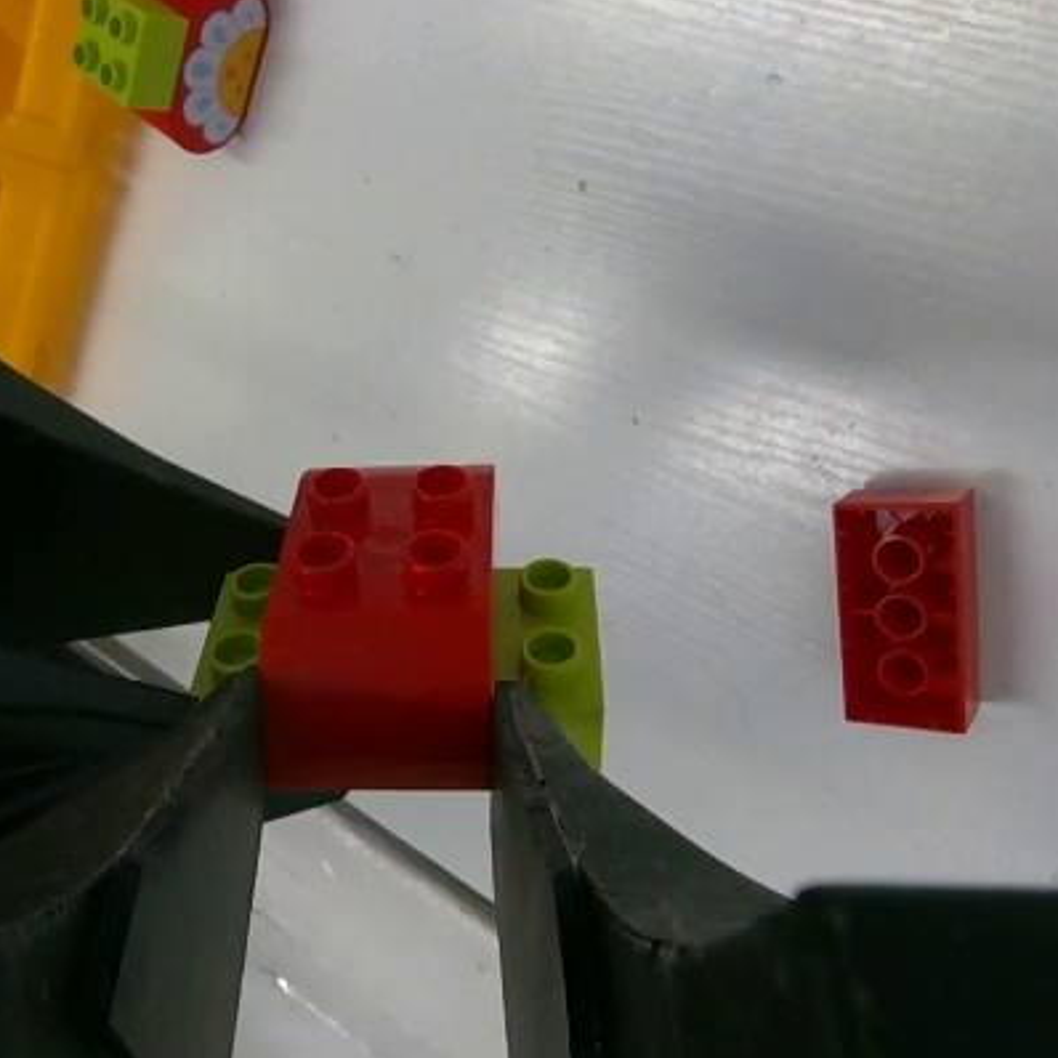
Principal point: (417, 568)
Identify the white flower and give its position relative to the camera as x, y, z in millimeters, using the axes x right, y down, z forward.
[-66, -191, 370]
